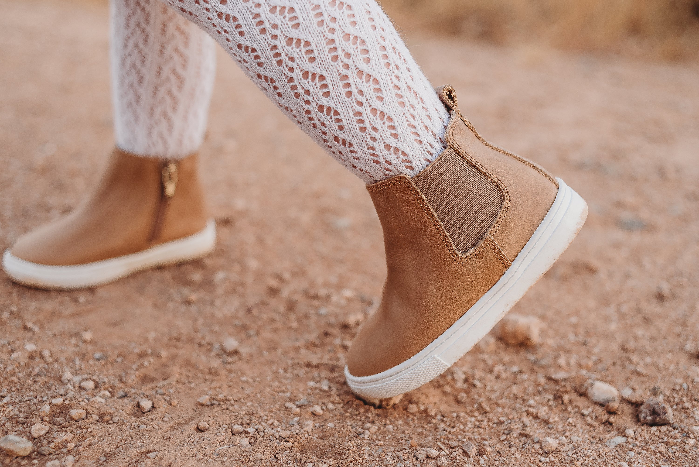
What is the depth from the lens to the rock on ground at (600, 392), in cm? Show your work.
Opposite edges: (587, 388), (618, 398)
Real span parallel to the image plane ≈ 2.0 cm
Span in the image = sqrt((618 - 587)^2 + (398 - 388)^2) = 33 px
Focal length ≈ 970 px
Depth = focal length * real span / span in the image = 970 * 2.0 / 33 = 58.8 cm
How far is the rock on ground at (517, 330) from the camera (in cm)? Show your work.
Opposite edges: (498, 327), (541, 327)
Real span parallel to the image plane ≈ 2.9 cm
Span in the image = 541 - 498 = 43 px
Depth = focal length * real span / span in the image = 970 * 2.9 / 43 = 65.4 cm
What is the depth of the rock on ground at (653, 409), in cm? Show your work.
Opposite edges: (638, 411), (672, 411)
Real span parallel to the image plane ≈ 2.0 cm
Span in the image = 672 - 638 = 34 px
Depth = focal length * real span / span in the image = 970 * 2.0 / 34 = 57.1 cm
